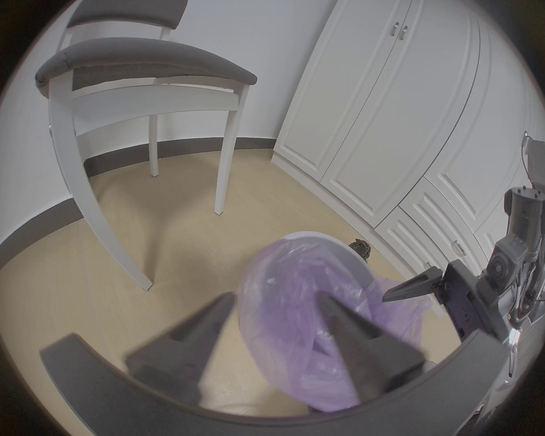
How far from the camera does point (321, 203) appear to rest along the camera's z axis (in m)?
0.842

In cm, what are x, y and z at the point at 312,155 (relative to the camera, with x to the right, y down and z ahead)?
(23.7, -36.5, 78.7)

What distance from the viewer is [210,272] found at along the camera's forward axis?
1.209 ft

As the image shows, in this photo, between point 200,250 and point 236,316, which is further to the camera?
point 200,250

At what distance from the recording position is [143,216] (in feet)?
1.297

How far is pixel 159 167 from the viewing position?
1.908 ft

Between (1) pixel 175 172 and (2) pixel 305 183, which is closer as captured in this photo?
(1) pixel 175 172

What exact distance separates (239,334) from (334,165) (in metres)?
0.822

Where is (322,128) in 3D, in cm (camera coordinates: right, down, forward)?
(27.3, -48.8, 68.7)

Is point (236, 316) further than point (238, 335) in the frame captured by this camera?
Yes

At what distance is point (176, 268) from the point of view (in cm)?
33.9

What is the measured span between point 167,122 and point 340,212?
103.6 centimetres

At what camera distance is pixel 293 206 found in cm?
71.9

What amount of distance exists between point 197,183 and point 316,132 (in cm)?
67.1

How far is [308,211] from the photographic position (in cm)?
73.2

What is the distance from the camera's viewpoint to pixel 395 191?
556mm

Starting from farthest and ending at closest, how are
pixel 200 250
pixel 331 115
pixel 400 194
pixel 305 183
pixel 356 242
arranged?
pixel 305 183
pixel 331 115
pixel 400 194
pixel 356 242
pixel 200 250

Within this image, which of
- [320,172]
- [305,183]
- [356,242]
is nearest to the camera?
[356,242]

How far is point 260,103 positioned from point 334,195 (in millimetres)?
772

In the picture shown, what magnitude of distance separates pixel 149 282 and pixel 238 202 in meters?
0.427

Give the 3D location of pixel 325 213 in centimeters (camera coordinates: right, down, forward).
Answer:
(29.7, -3.1, 78.0)

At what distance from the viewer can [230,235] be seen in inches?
18.77

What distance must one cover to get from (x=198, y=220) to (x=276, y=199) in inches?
15.00
